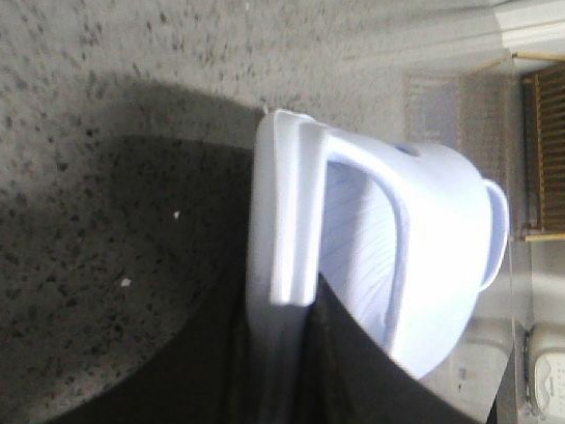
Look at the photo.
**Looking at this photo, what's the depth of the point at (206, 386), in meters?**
0.070

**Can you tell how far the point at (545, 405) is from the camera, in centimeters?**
124.0

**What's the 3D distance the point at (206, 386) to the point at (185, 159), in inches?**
4.2

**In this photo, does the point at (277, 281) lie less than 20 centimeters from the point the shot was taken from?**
yes

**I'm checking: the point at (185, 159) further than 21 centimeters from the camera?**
no

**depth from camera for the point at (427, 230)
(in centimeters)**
17.1

